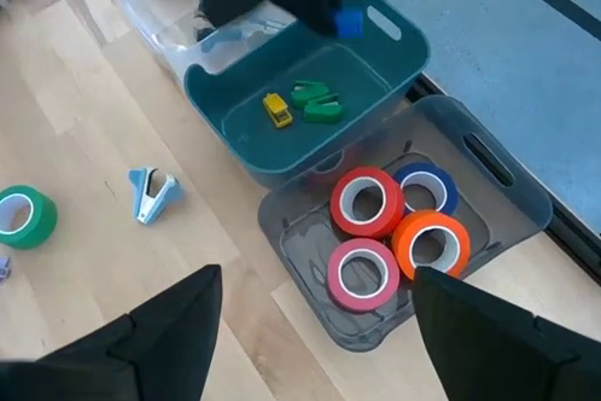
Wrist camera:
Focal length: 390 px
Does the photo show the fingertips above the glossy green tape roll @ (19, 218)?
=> no
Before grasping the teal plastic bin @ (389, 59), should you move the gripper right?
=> yes
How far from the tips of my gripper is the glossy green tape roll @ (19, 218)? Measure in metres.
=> 0.403
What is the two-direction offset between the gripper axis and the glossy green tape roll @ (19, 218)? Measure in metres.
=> left by 0.282, then down by 0.086
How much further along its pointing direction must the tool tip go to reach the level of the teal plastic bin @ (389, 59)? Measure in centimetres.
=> 33.7
